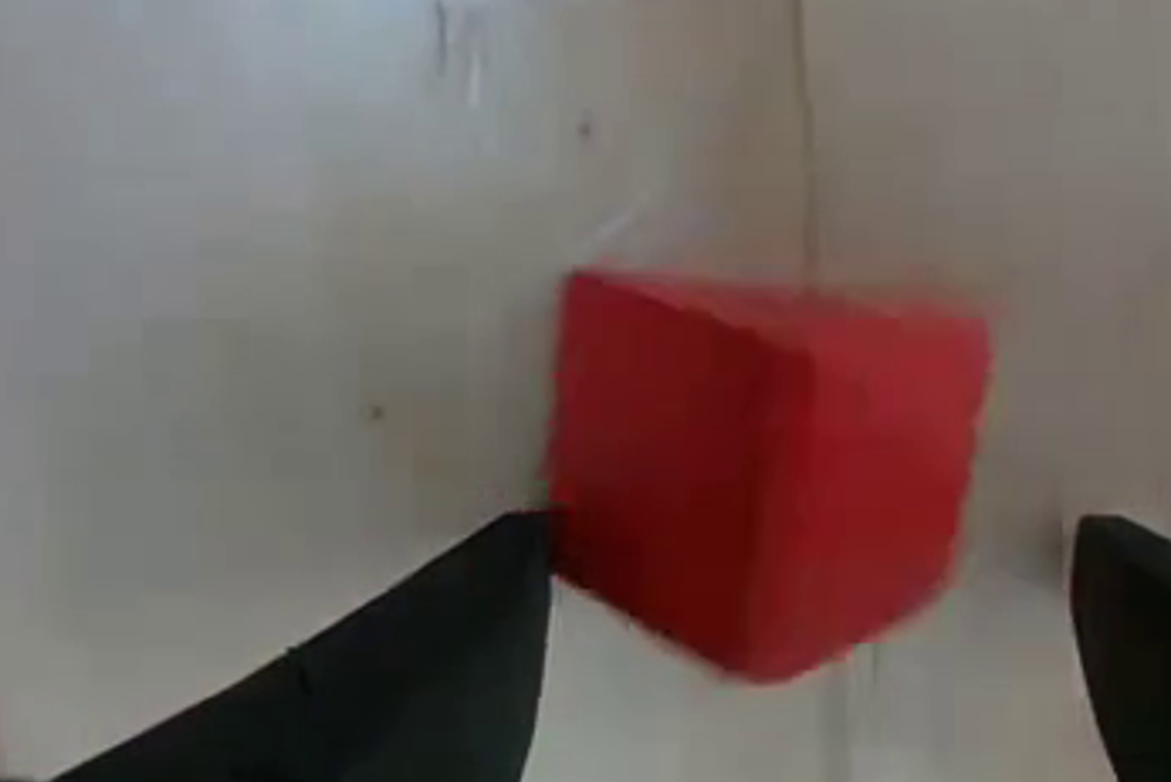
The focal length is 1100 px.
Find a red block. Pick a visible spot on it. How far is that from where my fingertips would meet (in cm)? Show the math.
Where the fingertips would meet: at (839, 573), depth ≈ 10.9 cm
Red block: at (763, 438), depth ≈ 9.2 cm
Ahead = object depth - fingertip depth = 9.2 - 10.9 = -1.7 cm
Right of the fingertips ≈ -0.8 cm
Down from the fingertips ≈ -1.4 cm
Total distance = sqrt(ahead^2 + right^2 + down^2) = sqrt((-1.7)^2 + (-0.8)^2 + (-1.4)^2) = 2.3 cm
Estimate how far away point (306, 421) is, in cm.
10.7
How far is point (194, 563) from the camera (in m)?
0.112
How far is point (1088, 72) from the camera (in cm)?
10.1
